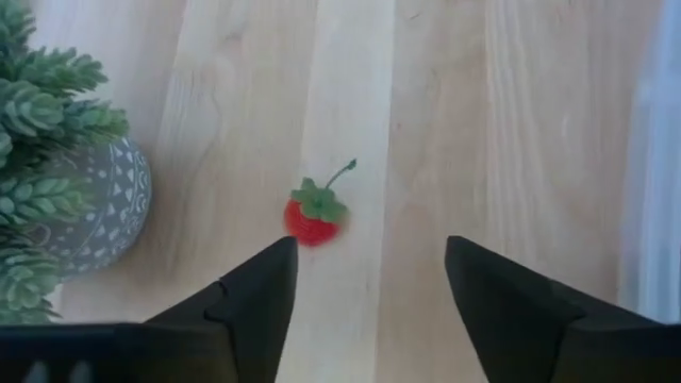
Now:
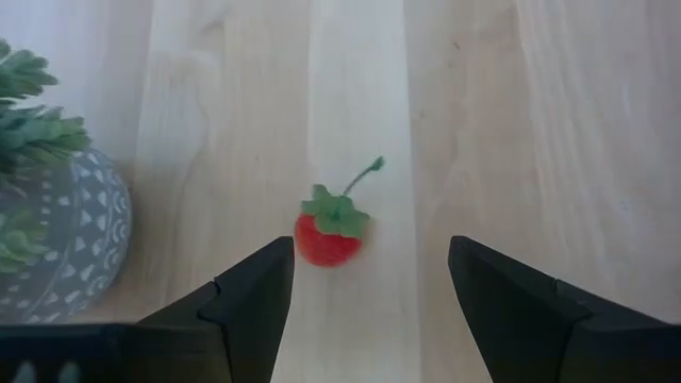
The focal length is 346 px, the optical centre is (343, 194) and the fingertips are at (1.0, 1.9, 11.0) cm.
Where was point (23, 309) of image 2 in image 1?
[65, 256]
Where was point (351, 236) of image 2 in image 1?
[330, 222]
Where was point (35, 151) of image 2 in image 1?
[89, 133]
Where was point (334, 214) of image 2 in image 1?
[318, 202]
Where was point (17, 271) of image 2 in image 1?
[65, 225]
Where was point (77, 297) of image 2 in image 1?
[103, 253]
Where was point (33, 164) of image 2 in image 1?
[86, 143]
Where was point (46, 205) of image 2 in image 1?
[89, 176]
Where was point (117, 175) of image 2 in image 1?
[142, 157]
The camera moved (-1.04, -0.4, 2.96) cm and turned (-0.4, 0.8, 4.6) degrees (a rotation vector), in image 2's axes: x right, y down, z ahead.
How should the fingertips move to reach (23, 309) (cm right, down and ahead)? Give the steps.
Match in image 1: (65, 256)
Lens distortion: small
Without the rotation = (65, 256) rotated by (0.4, -0.8, -4.6) degrees = (63, 277)
Disparity in x = 63 - 23 = 40 px
Pixels from centre = 63 - 343 = -280 px
Depth = (focal length * move right - pixels from centre * move ahead) / disparity = (346 * (-1.04) - (-280) * 2.96) / 40 = (-359.84 - (-828.8)) / 40 = 468.96 / 40 = 11.7 cm
Right of the camera = (x - centre x) * depth / focal length = (23 - 343) * 11.7 / 346 = -10.8 cm
Down from the camera = (y - centre y) * depth / focal length = (309 - 194) * 11.7 / 346 = 3.9 cm
From the fingertips = (right, down, depth) - fingertips = (-10.8, 3.9, 11.7) - (1.0, 1.9, 11.0) = (-11.8, 2.0, 0.7) cm
If I closed now, would that point be between the fingertips? no
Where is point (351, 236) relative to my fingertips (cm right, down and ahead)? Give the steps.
Match in image 1: (330, 222)
Lens distortion: small
Without the rotation = (330, 222) rotated by (0.4, -0.8, -4.6) degrees = (327, 221)
Disparity in x = 327 - 351 = -24 px
Pixels from centre = 327 - 343 = -16 px
Depth = (focal length * move right - pixels from centre * move ahead) / disparity = (346 * (-1.04) - (-16) * 2.96) / (-24) = (-359.84 - (-47.36)) / (-24) = -312.48 / (-24) = 13.0 cm
Right of the camera = (x - centre x) * depth / focal length = (351 - 343) * 13.0 / 346 = 0.3 cm
Down from the camera = (y - centre y) * depth / focal length = (236 - 194) * 13.0 / 346 = 1.6 cm
From the fingertips = (right, down, depth) - fingertips = (0.3, 1.6, 13.0) - (1.0, 1.9, 11.0) = (-0.7, -0.3, 2.0) cm
If I closed now, would that point be between the fingertips? no
